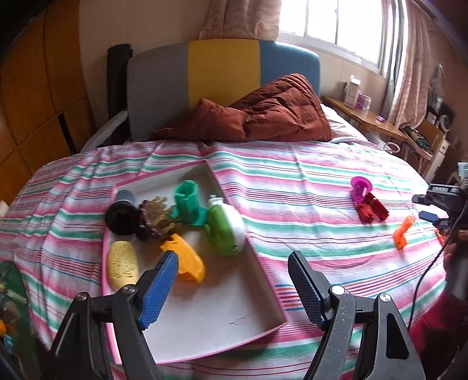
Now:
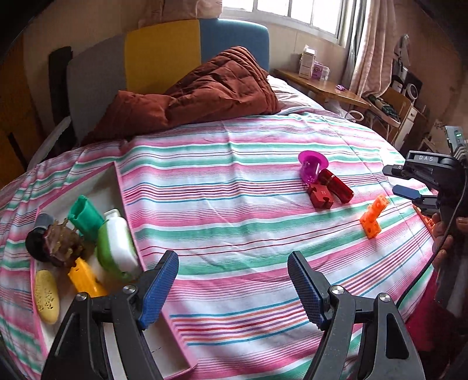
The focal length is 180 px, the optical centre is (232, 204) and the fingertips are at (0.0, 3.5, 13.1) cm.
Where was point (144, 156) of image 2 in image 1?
[228, 161]
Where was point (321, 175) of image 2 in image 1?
[366, 197]
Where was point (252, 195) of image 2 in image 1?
[318, 206]
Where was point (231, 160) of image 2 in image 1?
[300, 176]
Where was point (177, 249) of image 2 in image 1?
[267, 237]
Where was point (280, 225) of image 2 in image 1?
[338, 230]
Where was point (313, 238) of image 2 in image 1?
[360, 242]
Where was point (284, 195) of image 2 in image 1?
[340, 209]
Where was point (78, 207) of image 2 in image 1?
[184, 189]
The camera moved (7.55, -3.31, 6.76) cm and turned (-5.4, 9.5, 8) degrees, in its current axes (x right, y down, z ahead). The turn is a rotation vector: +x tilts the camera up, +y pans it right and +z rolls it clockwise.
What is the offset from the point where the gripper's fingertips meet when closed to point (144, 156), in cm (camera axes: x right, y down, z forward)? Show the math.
Same point in image 1: (228, 161)
Lens distortion: too large to triangulate
Depth: about 28.4 cm
Right of the camera: about -15.7 cm
Down from the camera: about -8.5 cm
From the fingertips = (right, down, depth) - fingertips = (-15.7, -8.5, 28.4) - (0.0, 3.5, 13.1) = (-15.7, -12.0, 15.3) cm
Between the fingers? no
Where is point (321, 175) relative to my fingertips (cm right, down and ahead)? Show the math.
Same point in image 1: (366, 197)
Lens distortion: too large to triangulate
Depth: about 28.2 cm
Right of the camera: about 15.4 cm
Down from the camera: about -5.0 cm
From the fingertips = (right, down, depth) - fingertips = (15.4, -5.0, 28.2) - (0.0, 3.5, 13.1) = (15.4, -8.5, 15.1) cm
Between the fingers? no
